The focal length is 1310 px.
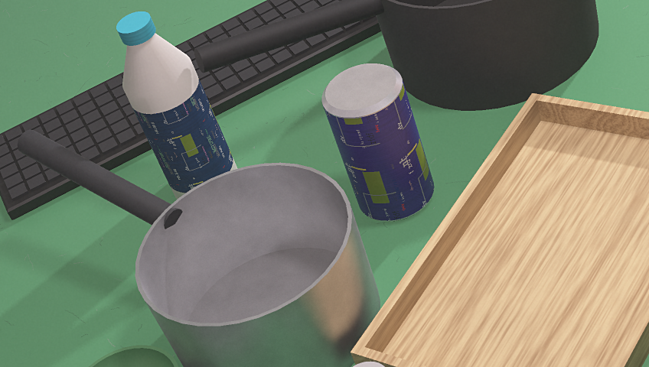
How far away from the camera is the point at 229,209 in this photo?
3.480 feet

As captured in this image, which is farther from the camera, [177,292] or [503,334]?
[177,292]

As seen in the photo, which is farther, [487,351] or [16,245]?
[16,245]

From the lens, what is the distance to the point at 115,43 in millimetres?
1422

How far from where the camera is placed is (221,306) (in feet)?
3.494

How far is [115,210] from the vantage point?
120.4 centimetres

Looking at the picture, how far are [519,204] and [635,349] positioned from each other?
0.199 metres

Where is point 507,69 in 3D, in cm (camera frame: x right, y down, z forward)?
(15.8, -9.9, 113.0)

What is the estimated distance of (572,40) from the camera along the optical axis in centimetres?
114.4

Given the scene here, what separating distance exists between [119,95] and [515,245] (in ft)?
1.565

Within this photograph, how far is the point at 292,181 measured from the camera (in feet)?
3.406

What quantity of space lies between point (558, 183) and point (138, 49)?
1.188ft

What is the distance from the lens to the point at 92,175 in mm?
1067

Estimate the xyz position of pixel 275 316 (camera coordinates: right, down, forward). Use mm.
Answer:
(-34, 93, 916)

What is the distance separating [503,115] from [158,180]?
32.4 centimetres

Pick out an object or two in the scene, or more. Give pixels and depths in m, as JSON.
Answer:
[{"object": "bottle", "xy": [171, 107], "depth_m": 1.105}, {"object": "can", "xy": [379, 141], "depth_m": 1.027}]

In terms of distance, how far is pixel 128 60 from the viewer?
43.19 inches

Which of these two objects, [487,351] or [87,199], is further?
[87,199]
